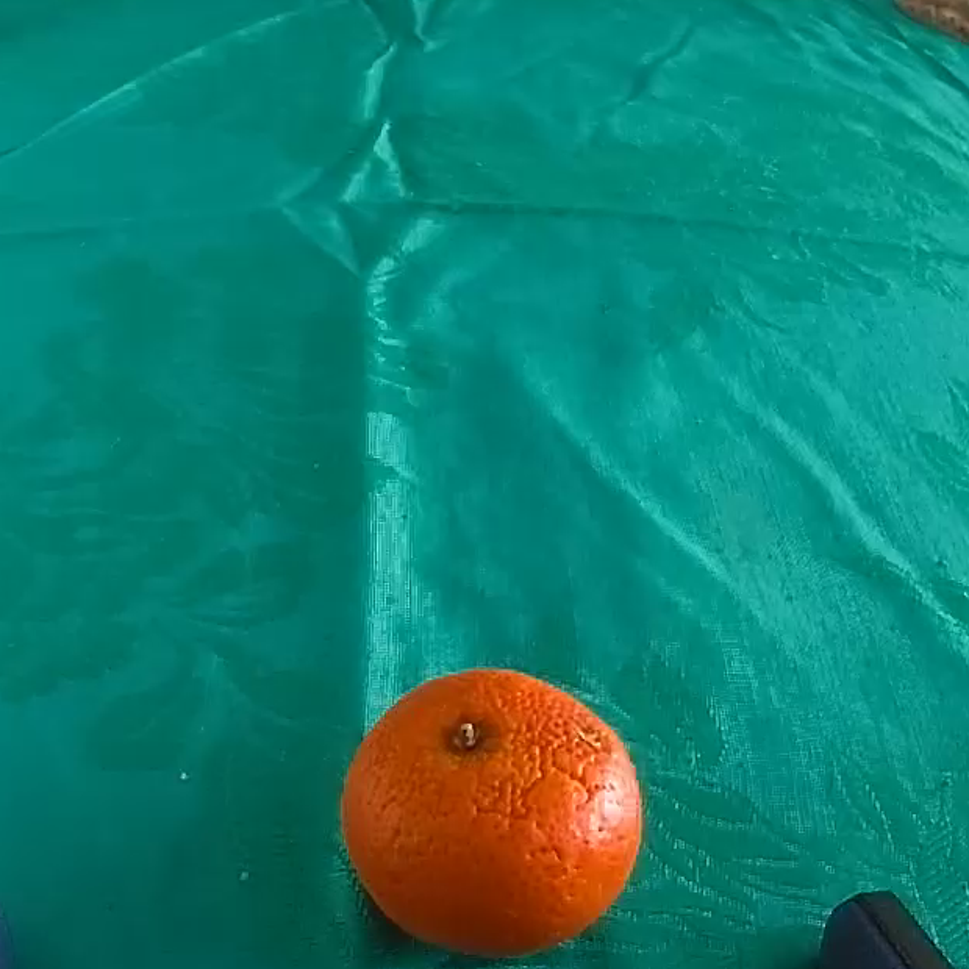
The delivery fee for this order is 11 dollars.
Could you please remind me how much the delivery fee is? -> 11 dollars
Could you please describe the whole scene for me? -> A single orange citrus fruit with a small stem nub sits on a shiny green cloth with creases and folds. A dark gripper tip shows at the bottom right, and a bit of something brown is visible in the top right corner.
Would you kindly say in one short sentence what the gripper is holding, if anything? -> The gripper is not holding anything.
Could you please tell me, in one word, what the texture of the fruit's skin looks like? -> Bumpy
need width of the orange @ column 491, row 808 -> 3.3 cm
